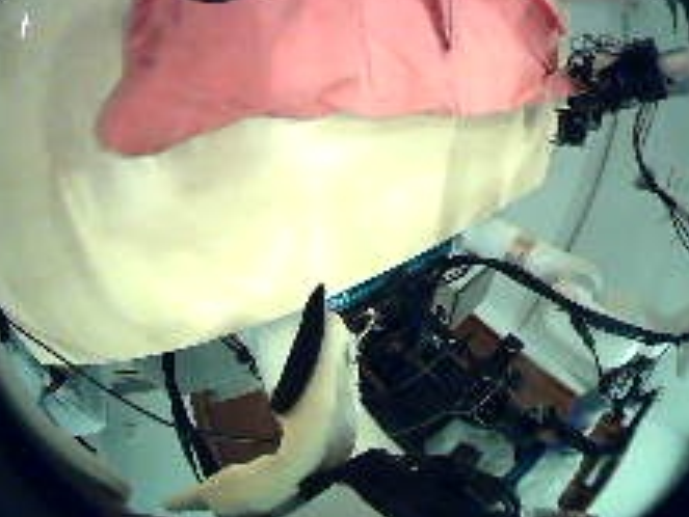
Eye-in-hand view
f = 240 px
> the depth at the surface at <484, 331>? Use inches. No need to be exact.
Roughly 59 inches.
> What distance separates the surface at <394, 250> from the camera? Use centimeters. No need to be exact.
Roughly 34 centimeters.
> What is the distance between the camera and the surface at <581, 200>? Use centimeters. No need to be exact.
Roughly 75 centimeters.
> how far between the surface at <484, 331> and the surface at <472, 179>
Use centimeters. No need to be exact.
Roughly 154 centimeters.
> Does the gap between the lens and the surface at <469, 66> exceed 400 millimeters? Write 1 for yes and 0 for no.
0
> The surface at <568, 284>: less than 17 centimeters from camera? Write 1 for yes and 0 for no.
0
